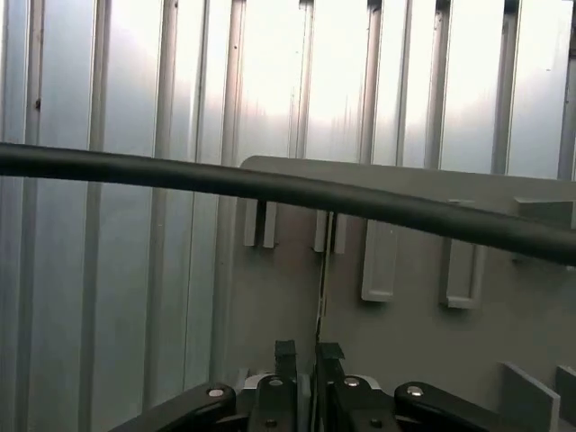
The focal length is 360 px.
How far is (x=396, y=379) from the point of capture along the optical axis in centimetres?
20.5

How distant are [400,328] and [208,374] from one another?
0.116 meters

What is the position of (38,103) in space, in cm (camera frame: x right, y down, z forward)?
(-15.0, -7.1, 21.2)

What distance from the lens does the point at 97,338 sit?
21.4cm

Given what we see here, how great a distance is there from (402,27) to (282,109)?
8.5 cm

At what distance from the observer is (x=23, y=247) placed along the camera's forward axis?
21.4 cm

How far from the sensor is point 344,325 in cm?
20.5

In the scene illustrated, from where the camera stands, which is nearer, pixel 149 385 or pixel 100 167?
pixel 100 167

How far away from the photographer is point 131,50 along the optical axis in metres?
0.210

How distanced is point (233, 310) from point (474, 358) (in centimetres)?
14.2

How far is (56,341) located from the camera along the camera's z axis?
21.5 cm

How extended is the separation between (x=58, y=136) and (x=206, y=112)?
0.296ft

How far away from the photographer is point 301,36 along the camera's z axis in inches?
8.23

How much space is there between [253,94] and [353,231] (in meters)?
0.099

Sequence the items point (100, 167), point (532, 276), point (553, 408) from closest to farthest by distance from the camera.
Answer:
1. point (100, 167)
2. point (553, 408)
3. point (532, 276)

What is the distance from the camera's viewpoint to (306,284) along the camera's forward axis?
0.205 meters

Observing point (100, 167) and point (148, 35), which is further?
point (148, 35)

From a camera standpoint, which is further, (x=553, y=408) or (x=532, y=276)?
(x=532, y=276)

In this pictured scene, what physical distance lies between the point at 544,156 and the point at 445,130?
0.196 feet

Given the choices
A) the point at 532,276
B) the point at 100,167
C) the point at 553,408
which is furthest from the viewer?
the point at 532,276

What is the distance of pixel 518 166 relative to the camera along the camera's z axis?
206 mm

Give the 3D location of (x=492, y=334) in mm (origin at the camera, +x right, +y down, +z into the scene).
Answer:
(119, 65, 204)

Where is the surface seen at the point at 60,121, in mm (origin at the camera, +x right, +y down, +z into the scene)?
(-135, -60, 211)
